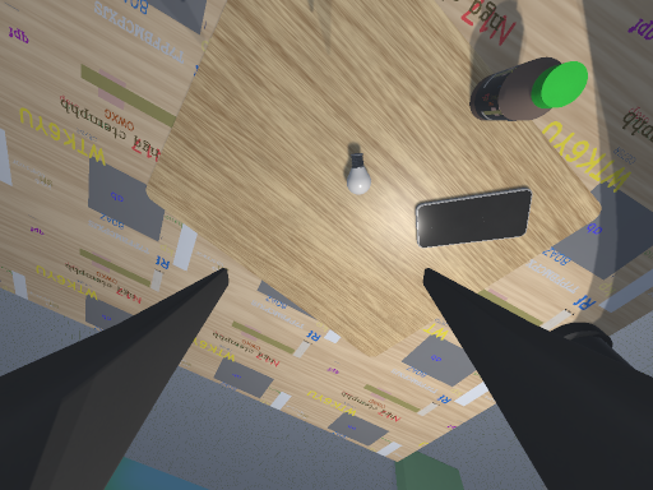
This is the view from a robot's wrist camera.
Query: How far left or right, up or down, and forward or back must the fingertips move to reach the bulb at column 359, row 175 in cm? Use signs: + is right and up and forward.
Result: (4.4, 3.2, 22.6)
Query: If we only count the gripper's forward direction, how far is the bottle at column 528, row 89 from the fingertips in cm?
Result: 12.8
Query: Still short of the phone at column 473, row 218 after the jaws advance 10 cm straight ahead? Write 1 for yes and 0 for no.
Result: 1
